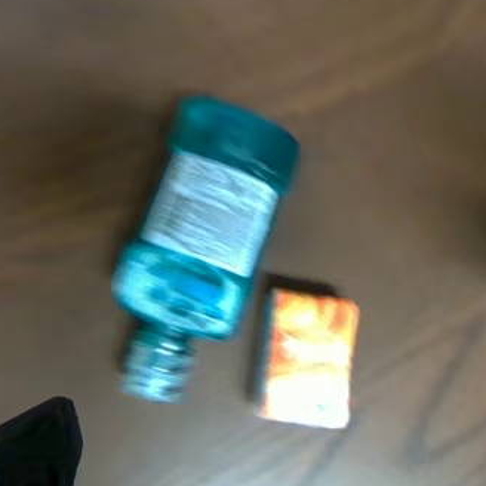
Q: If the arm must approach the teal mouthwash bottle @ (184, 276) from the side without crossing over the orange wrapper in the image, should it come from the left or right?
A: right
B: left
A: B
Q: Seen from the camera, is the motion right or left when the hand shifts sideways from where the orange wrapper is to where the teal mouthwash bottle @ (184, 276) is?
A: left
B: right
A: A
